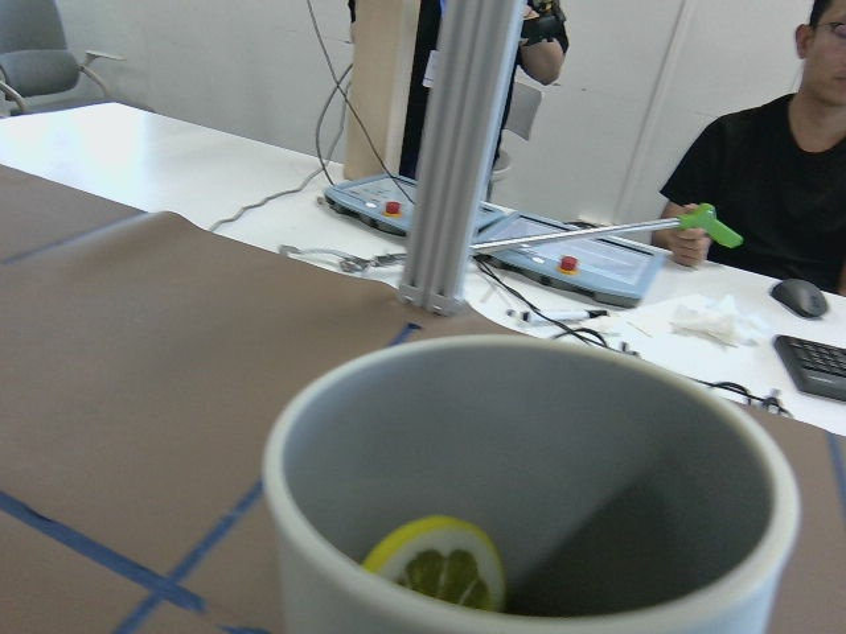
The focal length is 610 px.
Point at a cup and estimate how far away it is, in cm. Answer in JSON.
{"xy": [636, 502], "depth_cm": 18.7}
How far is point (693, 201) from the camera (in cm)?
137.5
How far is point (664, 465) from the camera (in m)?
0.18
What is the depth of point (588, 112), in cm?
228.7
